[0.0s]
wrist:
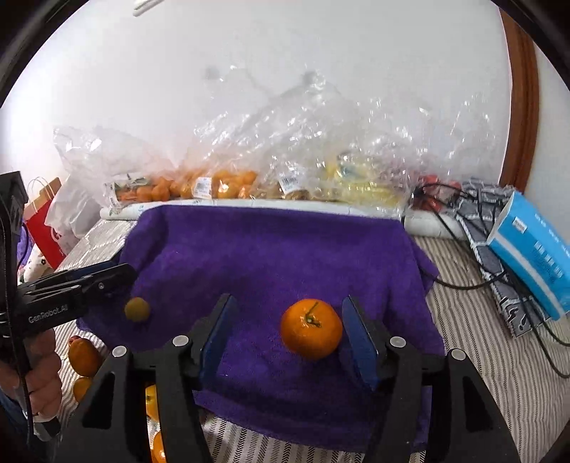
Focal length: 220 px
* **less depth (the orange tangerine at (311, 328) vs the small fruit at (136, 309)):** orange tangerine
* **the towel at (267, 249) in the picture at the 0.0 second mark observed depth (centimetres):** 25
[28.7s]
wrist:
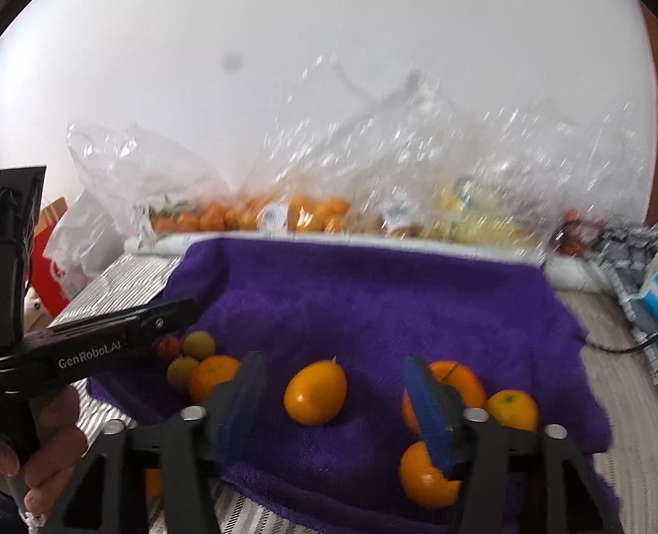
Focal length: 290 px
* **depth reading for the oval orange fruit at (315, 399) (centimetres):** 14
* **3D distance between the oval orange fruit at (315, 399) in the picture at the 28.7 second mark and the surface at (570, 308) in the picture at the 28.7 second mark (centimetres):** 25
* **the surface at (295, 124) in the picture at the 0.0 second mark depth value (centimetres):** 31
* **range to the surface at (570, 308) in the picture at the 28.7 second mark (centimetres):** 20
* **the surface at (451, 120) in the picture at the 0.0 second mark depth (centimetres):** 24
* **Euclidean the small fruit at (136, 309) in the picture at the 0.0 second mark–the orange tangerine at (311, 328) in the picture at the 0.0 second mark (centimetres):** 16
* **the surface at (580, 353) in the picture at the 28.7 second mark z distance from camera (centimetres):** 12
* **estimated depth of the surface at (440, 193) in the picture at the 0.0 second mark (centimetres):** 24
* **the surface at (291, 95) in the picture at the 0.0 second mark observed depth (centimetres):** 31
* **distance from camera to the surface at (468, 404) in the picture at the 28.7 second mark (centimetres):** 11
